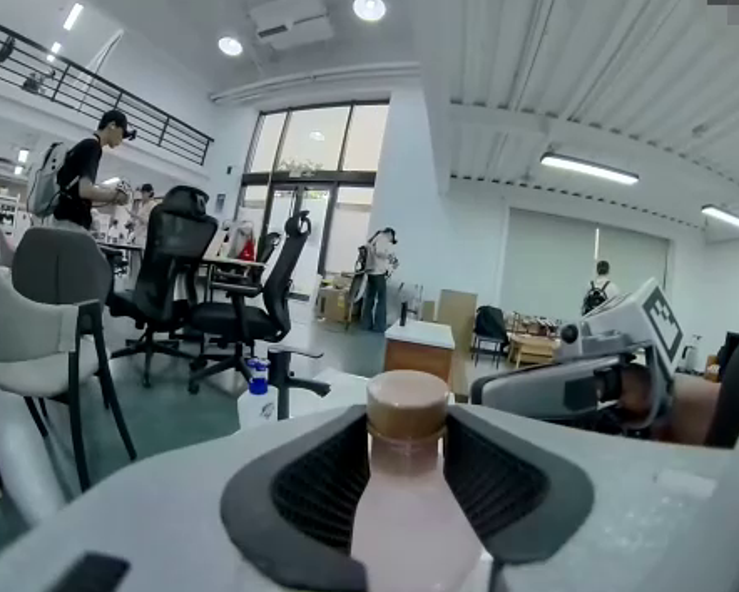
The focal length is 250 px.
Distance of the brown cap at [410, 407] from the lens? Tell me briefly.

Seen from the camera, the brown cap at [410, 407] lies at a depth of 0.087 m.

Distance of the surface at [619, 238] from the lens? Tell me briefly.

Seen from the camera, the surface at [619, 238] lies at a depth of 3.238 m.

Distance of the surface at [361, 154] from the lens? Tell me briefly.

Seen from the camera, the surface at [361, 154] lies at a depth of 4.773 m.

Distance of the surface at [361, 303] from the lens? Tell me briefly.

Seen from the camera, the surface at [361, 303] lies at a depth of 3.889 m.

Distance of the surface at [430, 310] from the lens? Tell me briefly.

Seen from the camera, the surface at [430, 310] lies at a depth of 4.192 m.

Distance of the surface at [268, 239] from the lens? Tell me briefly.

Seen from the camera, the surface at [268, 239] lies at a depth of 3.046 m.

